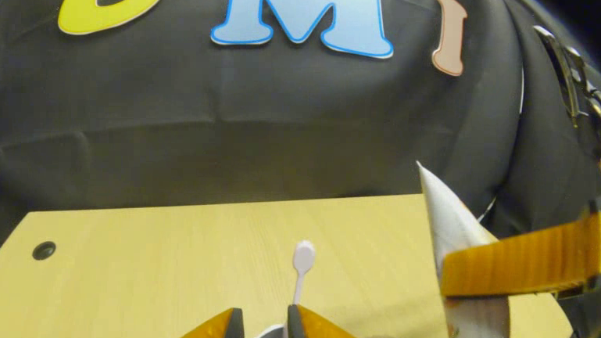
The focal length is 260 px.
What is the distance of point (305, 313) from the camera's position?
0.399 feet

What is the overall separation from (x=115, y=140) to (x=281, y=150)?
1.110 ft

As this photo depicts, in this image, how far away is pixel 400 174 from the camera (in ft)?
1.967

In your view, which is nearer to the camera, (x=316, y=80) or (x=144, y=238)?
(x=144, y=238)

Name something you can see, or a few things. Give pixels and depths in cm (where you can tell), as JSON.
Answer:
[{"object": "yellow desktop", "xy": [110, 293], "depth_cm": 20.6}, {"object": "toothbrush", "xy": [297, 286]}]

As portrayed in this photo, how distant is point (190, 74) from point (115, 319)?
462 mm

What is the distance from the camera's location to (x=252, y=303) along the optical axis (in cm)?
25.6

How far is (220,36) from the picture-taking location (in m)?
0.394

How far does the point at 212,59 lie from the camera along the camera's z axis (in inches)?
15.91

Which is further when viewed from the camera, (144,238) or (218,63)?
(218,63)

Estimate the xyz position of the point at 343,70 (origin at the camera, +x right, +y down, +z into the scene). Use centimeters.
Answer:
(9.6, -23.5, 47.6)

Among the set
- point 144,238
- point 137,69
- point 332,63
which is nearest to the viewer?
point 144,238

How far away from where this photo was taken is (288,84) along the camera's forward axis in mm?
455

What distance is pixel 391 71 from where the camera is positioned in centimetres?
49.6

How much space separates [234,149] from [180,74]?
198 mm

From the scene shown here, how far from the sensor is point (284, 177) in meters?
0.504

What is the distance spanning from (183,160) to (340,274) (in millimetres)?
362

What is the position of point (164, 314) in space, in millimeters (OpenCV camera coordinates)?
(-153, 190, 207)
